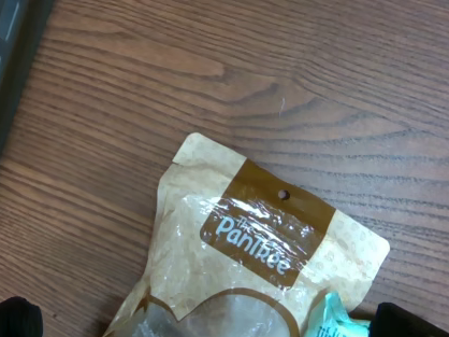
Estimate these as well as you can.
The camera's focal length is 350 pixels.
Prompt: Does the tan Panitee pouch lie closer than 5.4cm to the tips of the claw? Answer yes or no.
Response: No

